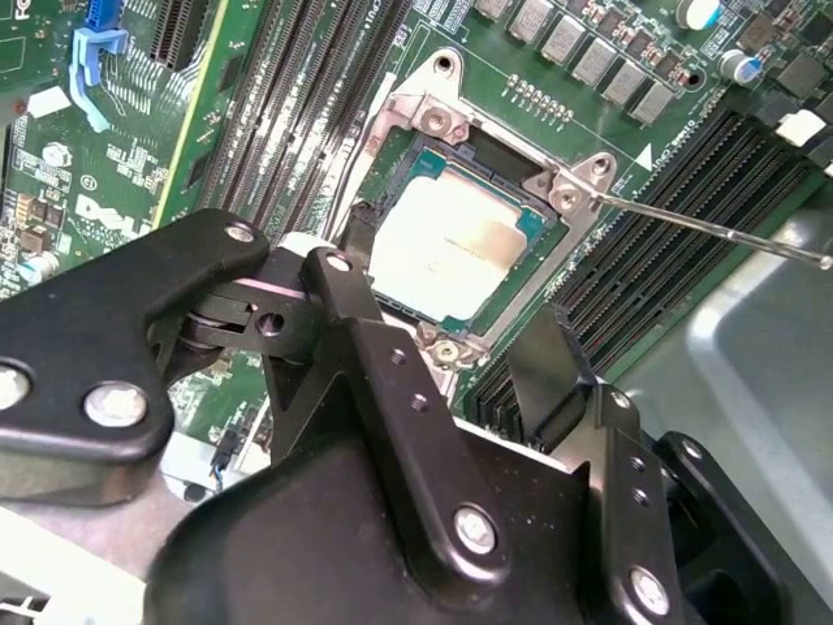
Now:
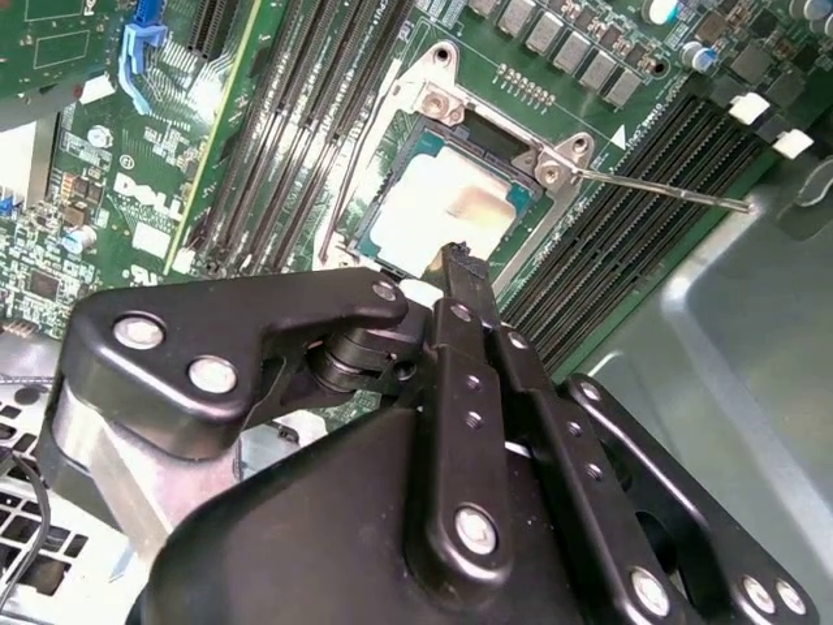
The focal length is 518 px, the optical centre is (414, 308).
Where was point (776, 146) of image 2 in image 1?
[828, 170]
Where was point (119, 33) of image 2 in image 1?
[67, 39]
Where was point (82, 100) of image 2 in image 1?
[34, 114]
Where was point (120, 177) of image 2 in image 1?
[82, 199]
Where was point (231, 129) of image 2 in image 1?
[201, 149]
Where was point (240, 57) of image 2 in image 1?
[206, 67]
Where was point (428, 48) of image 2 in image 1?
[428, 56]
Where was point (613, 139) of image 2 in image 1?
[638, 160]
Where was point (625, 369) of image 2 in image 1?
[646, 407]
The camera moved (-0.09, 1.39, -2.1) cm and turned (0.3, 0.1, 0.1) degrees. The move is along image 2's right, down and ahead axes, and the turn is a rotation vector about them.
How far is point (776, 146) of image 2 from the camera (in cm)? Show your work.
Same point in image 1: (828, 170)
Lens distortion: small
Corrected for the turn = (828, 170) rotated by (-0.3, -0.1, -0.1) degrees = (826, 172)
Shift in x = 826 - 776 = 50 px
Pixels from centre = 826 - 414 = 412 px
Depth = (focal length * move right - pixels from centre * move ahead) / shift = (518 * (-0.09) - 412 * (-2.1)) / 50 = (-46.62 - (-865.2)) / 50 = 818.58 / 50 = 16.4 cm
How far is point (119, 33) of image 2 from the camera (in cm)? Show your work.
Same point in image 1: (67, 39)
Lens distortion: small
Corrected for the turn = (67, 39) rotated by (-0.3, -0.1, -0.1) degrees = (66, 43)
Shift in x = 66 - 119 = -53 px
Pixels from centre = 66 - 414 = -348 px
Depth = (focal length * move right - pixels from centre * move ahead) / shift = (518 * (-0.09) - (-348) * (-2.1)) / (-53) = (-46.62 - 730.8) / (-53) = -777.42 / (-53) = 14.7 cm
